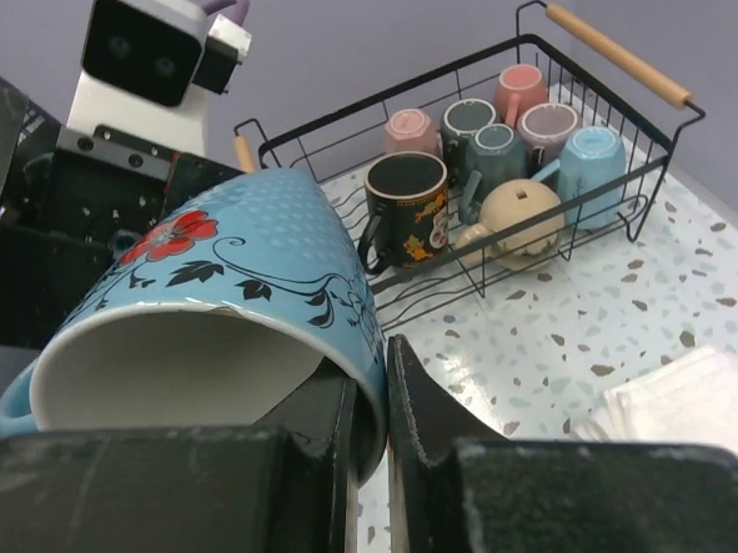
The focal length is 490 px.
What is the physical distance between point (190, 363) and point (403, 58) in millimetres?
703

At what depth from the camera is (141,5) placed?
0.193 m

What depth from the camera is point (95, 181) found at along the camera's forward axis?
0.718 feet

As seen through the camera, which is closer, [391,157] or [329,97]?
[391,157]

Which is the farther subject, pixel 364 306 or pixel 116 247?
pixel 116 247

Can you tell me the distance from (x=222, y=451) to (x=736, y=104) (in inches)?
28.54

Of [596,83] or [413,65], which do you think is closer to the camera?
[596,83]

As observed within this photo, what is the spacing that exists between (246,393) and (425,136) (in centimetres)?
54.6

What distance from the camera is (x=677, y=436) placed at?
0.459m

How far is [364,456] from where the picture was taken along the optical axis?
0.381 ft

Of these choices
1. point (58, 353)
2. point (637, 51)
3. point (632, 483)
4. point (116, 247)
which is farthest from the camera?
point (637, 51)

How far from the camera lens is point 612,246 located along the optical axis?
634 millimetres

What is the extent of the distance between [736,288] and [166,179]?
62.2cm

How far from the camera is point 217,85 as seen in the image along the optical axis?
0.225 m

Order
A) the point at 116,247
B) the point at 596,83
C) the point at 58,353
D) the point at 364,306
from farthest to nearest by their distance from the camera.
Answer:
the point at 596,83, the point at 116,247, the point at 364,306, the point at 58,353

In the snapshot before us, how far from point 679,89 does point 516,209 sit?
0.198m

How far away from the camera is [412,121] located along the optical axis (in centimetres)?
66.2

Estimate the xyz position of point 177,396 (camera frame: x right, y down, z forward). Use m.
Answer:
(-0.062, 0.039, 0.158)

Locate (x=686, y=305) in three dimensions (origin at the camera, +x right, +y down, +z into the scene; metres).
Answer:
(0.372, 0.034, 0.563)

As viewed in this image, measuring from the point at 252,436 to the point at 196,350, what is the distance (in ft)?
0.457

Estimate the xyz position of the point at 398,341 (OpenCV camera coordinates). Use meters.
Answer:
(0.008, 0.018, 0.133)

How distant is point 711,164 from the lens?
633mm

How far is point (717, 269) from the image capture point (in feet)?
1.905
